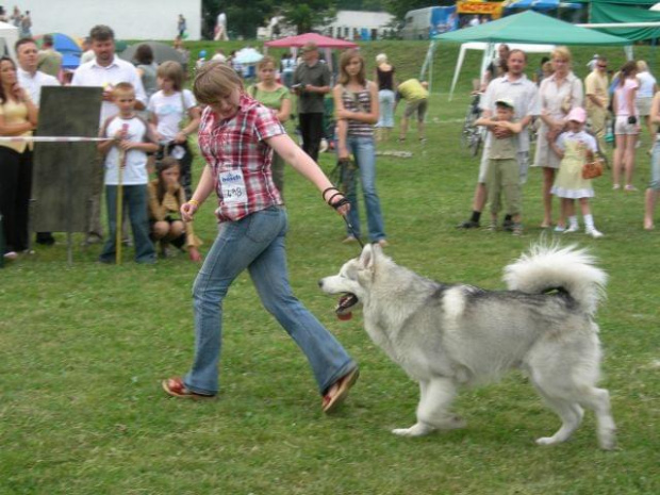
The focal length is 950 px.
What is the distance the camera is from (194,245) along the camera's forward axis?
960 centimetres

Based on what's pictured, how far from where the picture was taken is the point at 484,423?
17.6ft

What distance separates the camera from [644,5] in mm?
26609

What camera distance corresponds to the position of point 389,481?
177 inches

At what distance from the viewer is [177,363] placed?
21.0ft

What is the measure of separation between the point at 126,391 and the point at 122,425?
608 millimetres

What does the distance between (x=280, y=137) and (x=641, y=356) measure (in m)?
3.14

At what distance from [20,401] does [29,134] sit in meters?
4.44

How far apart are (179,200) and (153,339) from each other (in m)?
2.90

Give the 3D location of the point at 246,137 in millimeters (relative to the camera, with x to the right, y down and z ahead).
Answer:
(-448, -588, 5070)

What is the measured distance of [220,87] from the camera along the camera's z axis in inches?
195

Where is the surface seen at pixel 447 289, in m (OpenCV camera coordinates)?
(0.64, 0.22, 5.11)

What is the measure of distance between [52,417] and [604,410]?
9.82ft

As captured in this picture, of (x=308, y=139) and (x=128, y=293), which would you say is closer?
(x=128, y=293)

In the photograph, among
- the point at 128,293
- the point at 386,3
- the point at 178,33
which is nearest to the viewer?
the point at 128,293

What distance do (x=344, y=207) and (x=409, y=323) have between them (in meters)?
0.73

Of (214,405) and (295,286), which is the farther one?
(295,286)

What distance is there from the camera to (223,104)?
502cm

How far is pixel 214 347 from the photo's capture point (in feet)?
18.0

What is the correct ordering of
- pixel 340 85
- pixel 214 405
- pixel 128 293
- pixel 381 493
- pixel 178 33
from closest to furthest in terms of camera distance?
pixel 381 493 → pixel 214 405 → pixel 128 293 → pixel 340 85 → pixel 178 33

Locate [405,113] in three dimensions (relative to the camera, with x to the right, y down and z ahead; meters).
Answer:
(1.72, -3.07, 21.66)

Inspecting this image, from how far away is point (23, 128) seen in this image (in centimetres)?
920

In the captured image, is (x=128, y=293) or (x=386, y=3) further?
(x=386, y=3)
